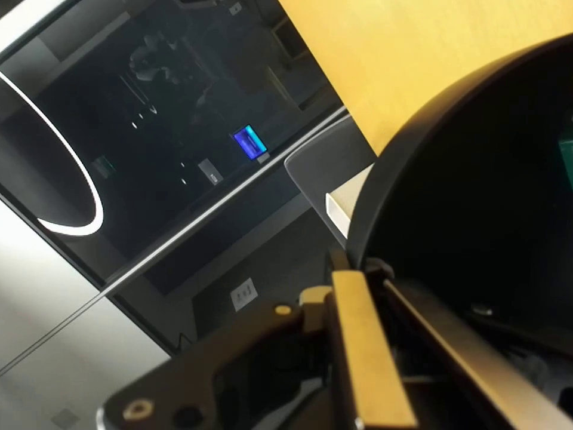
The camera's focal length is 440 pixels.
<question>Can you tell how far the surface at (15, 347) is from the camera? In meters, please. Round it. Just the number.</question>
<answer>2.9</answer>
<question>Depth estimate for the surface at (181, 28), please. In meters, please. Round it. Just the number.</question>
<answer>3.1</answer>
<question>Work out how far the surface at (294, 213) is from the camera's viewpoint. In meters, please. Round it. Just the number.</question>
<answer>3.5</answer>
